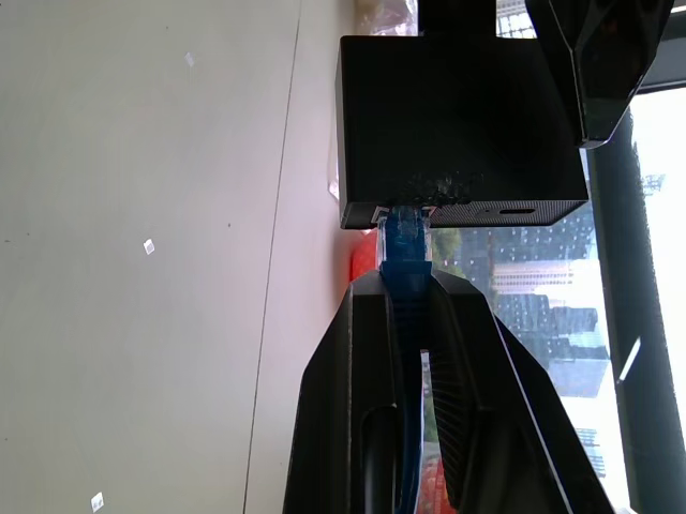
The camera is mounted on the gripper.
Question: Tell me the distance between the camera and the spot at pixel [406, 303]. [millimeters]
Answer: 88

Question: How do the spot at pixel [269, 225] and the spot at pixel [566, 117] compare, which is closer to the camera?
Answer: spot at pixel [566, 117]

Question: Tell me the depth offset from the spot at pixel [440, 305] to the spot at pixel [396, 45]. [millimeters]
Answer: 26

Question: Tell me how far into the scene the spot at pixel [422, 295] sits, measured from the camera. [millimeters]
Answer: 89

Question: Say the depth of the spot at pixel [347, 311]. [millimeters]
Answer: 81

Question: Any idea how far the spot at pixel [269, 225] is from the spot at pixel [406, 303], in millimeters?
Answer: 238

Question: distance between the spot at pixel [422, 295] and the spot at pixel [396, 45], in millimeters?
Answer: 64

